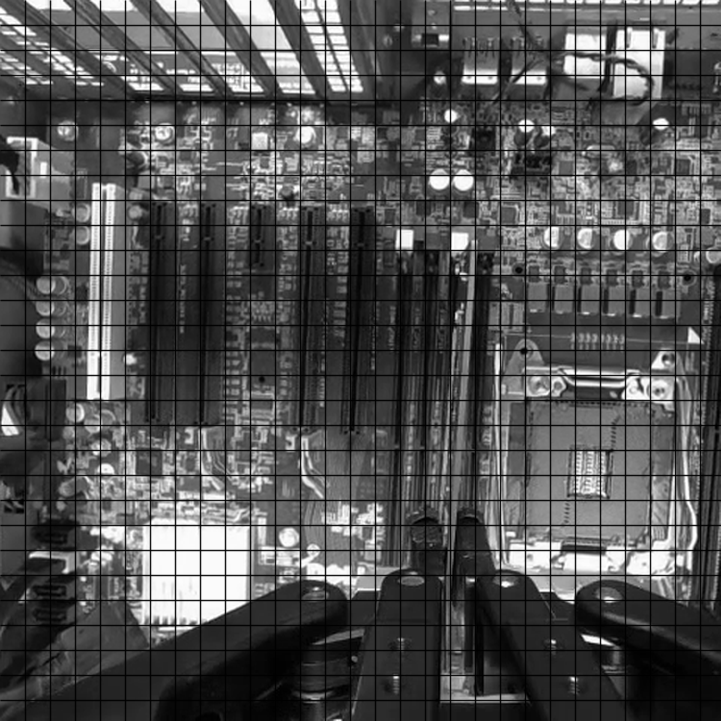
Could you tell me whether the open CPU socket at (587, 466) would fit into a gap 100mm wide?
yes
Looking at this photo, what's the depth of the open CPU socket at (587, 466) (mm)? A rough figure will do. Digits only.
236
